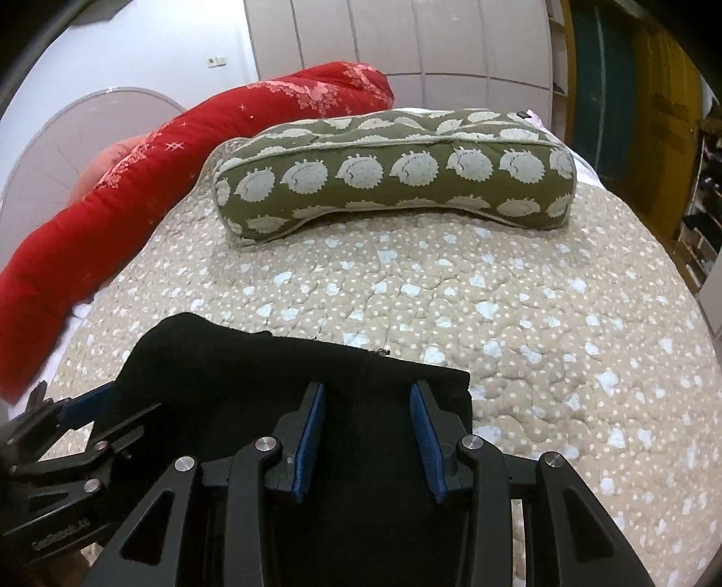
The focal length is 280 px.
Depth of the pants located at x=280, y=375 from the viewer?
Answer:
135 millimeters.
What depth would a depth sensor at the camera report for the surface at x=257, y=114?
Answer:
458 millimeters, roughly.
How far away does the surface at x=260, y=480 sit from the point where this was shot?
Answer:
About 61 millimeters.
Find out if the surface at x=200, y=124 is farther than 200 millimeters from the camera
Answer:
Yes
